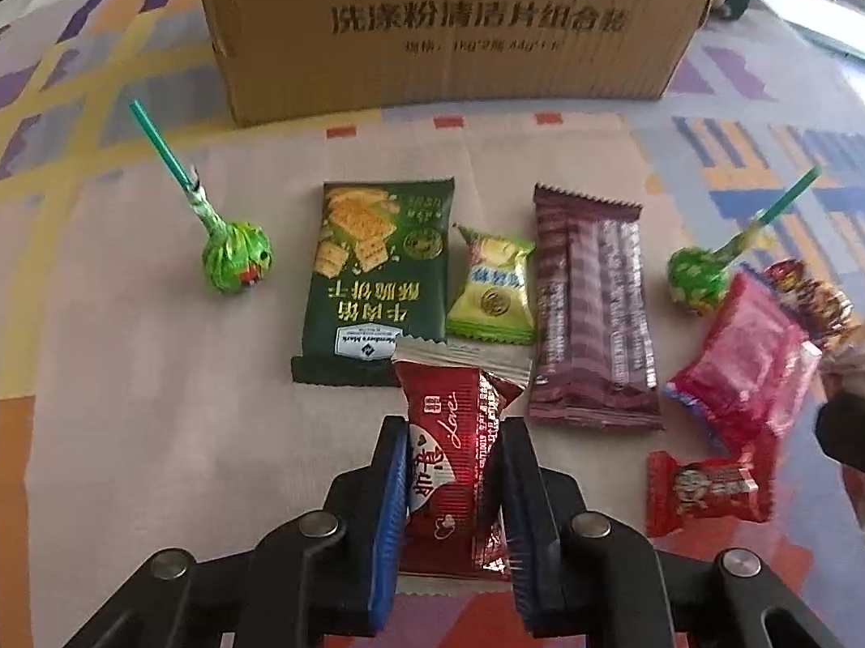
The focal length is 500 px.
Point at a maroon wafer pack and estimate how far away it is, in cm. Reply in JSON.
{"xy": [593, 314], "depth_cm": 16.8}
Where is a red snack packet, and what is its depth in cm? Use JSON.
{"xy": [456, 468], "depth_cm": 11.1}
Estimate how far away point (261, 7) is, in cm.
16.0
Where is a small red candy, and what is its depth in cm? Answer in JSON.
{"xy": [703, 484], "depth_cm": 13.4}
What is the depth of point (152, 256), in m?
0.177
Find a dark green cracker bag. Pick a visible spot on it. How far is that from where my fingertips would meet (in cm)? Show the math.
Where the fingertips would meet: at (451, 434), depth ≈ 13.1 cm
Dark green cracker bag: at (378, 274), depth ≈ 16.7 cm
Forward = object depth − fingertip depth = 16.7 − 13.1 = 3.6 cm
Right of the fingertips ≈ -2.5 cm
Down from the fingertips ≈ -4.5 cm
Straight-line distance = √(forward² + right² + down²) = √(3.6² + (-2.5)² + (-4.5)²) = 6.3 cm
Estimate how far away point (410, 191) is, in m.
0.191
